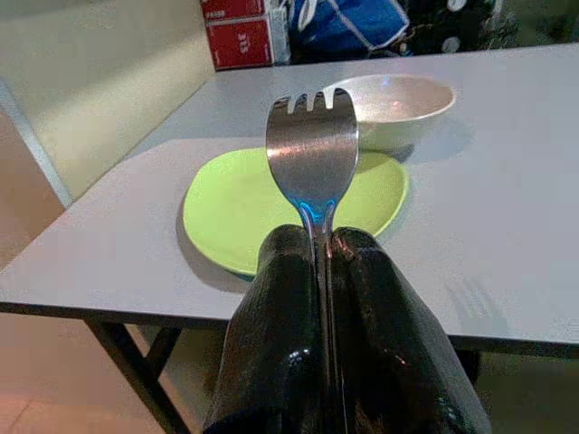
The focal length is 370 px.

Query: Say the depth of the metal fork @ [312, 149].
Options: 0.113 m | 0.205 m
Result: 0.113 m
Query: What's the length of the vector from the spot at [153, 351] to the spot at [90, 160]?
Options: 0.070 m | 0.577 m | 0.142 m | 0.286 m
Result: 0.286 m
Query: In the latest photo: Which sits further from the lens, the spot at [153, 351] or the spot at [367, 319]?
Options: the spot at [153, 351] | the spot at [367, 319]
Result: the spot at [153, 351]
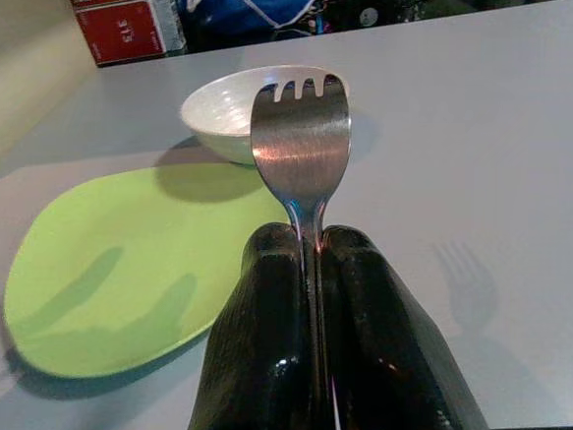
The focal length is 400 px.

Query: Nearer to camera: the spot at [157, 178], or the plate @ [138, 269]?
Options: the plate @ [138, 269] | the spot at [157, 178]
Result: the plate @ [138, 269]
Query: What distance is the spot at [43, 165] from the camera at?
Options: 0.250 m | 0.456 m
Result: 0.456 m
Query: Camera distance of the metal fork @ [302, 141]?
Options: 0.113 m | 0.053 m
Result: 0.113 m
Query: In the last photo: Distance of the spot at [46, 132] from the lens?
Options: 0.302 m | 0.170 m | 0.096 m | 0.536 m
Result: 0.536 m
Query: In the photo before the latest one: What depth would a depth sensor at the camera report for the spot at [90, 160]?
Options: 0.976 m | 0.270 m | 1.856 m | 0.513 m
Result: 0.513 m
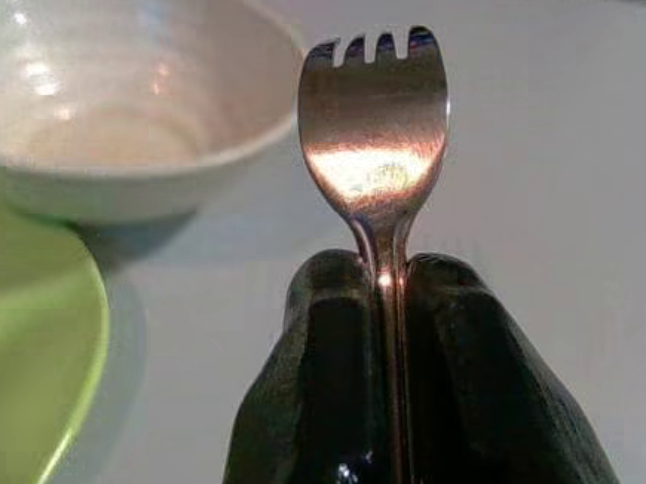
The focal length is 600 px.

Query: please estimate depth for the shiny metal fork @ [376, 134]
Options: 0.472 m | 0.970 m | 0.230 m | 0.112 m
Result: 0.112 m
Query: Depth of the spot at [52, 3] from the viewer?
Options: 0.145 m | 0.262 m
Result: 0.262 m
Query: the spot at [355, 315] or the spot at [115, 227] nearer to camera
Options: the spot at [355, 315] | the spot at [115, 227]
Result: the spot at [355, 315]
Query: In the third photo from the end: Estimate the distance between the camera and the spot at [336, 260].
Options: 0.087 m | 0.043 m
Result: 0.087 m
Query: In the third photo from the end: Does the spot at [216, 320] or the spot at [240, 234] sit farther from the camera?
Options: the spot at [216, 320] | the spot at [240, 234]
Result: the spot at [240, 234]
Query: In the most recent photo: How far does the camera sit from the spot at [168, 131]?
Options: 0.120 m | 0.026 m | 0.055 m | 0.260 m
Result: 0.260 m
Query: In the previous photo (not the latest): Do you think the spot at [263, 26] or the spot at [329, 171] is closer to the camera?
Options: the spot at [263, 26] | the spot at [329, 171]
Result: the spot at [329, 171]
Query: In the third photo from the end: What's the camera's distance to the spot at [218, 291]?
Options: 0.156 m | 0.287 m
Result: 0.287 m
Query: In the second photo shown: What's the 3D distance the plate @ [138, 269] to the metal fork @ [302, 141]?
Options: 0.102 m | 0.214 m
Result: 0.214 m
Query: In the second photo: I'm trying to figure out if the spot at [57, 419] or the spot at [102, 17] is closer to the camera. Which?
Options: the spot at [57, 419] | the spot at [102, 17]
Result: the spot at [57, 419]
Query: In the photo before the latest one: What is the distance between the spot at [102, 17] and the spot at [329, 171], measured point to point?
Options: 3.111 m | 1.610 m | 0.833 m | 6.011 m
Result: 0.833 m
